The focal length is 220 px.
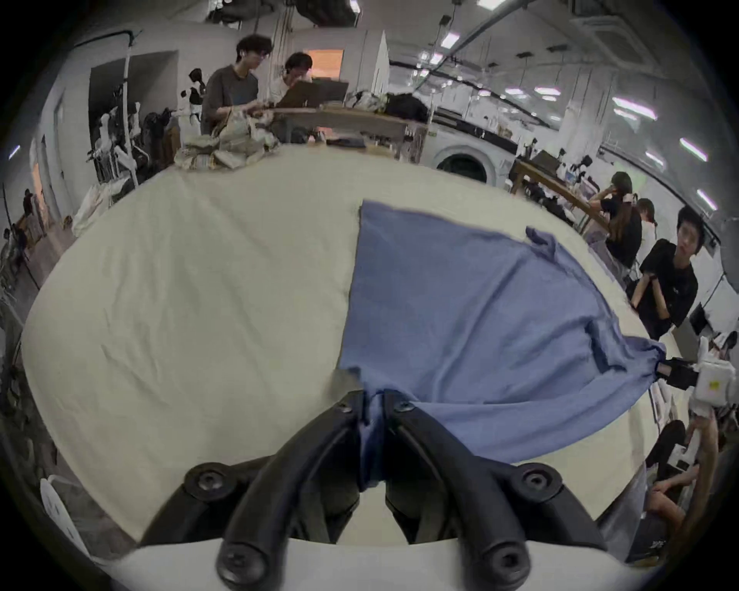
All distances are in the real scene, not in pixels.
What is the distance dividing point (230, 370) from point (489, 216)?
655 millimetres

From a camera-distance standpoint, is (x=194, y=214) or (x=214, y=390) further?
(x=194, y=214)

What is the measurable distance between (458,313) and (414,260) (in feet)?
0.322

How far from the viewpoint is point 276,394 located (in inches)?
6.41

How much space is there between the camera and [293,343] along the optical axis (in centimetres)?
19.7

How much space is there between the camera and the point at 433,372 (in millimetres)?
186

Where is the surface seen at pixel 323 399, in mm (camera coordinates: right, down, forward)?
(-39, 87, 168)

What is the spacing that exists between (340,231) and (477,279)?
213mm

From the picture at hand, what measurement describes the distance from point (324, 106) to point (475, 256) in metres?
1.368

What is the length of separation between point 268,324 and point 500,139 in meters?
1.462

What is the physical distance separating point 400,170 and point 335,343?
678 millimetres

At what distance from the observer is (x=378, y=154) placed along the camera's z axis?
139.5 cm

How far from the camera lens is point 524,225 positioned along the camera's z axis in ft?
1.871

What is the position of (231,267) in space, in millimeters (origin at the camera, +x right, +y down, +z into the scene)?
(-175, -36, 242)

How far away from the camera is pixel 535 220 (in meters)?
0.672

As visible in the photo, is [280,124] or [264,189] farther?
[280,124]

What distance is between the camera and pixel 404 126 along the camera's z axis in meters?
0.972

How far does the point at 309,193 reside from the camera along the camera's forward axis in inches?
16.15

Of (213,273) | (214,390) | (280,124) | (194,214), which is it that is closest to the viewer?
(214,390)

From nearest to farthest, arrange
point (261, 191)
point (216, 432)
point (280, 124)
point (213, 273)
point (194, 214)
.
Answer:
point (216, 432) < point (213, 273) < point (194, 214) < point (261, 191) < point (280, 124)

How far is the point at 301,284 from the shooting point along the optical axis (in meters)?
0.245

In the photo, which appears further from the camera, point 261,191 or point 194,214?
point 261,191

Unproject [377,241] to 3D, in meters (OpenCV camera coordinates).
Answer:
(0.012, -0.083, 0.320)
